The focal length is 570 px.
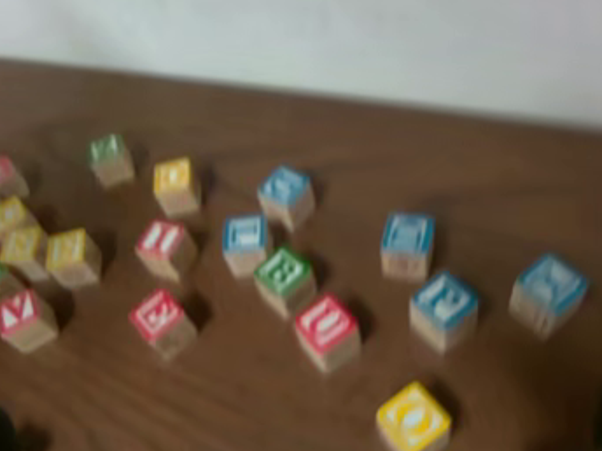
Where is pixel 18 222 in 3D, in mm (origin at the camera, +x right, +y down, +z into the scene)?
(-230, -2, 457)

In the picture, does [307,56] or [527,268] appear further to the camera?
[307,56]

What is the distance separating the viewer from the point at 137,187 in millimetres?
496

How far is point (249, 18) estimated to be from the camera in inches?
19.50

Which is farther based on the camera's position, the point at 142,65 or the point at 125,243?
the point at 142,65

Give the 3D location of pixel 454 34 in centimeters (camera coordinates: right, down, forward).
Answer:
(11.5, -14.4, 43.2)

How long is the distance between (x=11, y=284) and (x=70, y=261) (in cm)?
6.1

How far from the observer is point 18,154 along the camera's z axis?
0.56m

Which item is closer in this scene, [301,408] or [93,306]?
[301,408]

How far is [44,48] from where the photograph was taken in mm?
638

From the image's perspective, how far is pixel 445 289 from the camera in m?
0.35

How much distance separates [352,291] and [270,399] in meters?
0.09

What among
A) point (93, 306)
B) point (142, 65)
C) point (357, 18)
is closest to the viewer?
point (93, 306)

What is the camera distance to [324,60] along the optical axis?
0.50 m

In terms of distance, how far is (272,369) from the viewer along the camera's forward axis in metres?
0.37

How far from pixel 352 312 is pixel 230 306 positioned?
0.09 metres

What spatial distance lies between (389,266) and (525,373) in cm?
10.7

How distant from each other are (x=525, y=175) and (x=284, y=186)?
0.18m

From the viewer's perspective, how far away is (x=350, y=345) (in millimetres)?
353

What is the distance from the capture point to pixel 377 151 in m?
0.47

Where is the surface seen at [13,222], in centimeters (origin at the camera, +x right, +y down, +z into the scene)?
(-23.4, -0.2, 45.6)

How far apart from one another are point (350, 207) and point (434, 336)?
130mm

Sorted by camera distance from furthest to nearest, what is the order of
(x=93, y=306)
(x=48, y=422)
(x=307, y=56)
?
(x=307, y=56), (x=93, y=306), (x=48, y=422)
